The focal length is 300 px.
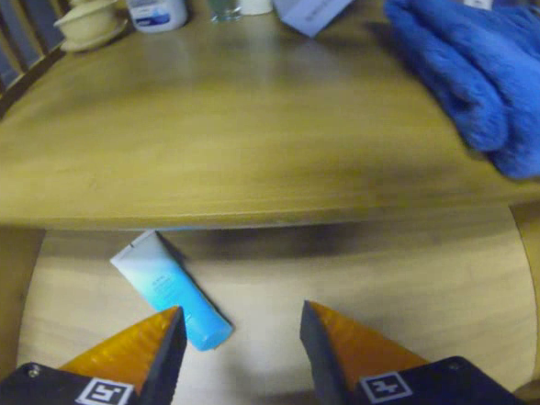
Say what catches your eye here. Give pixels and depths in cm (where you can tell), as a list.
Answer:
- tube [171,287]: 18.7 cm
- blue towel [511,84]
- countertop [217,130]: 15.0 cm

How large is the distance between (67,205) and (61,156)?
0.158 ft

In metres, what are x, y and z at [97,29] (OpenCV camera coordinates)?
(-0.186, -0.222, 0.239)

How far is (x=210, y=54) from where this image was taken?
0.21 metres

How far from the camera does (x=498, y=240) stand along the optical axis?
0.717 ft

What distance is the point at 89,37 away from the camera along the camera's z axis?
0.24m

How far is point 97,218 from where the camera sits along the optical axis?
11.8 centimetres

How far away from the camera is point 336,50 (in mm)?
208

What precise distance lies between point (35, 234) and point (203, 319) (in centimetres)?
20.1

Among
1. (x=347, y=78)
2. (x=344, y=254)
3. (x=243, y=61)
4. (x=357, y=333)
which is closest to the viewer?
(x=357, y=333)

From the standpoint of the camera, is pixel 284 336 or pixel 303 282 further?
pixel 303 282

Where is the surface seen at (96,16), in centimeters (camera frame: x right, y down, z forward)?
(-18.3, -23.5, 22.5)

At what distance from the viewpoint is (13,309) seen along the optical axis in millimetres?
181

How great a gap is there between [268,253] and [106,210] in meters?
0.14

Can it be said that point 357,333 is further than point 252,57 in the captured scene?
No

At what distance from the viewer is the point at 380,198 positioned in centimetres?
12.0

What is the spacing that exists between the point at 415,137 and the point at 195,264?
0.19 metres

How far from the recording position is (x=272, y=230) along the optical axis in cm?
24.0
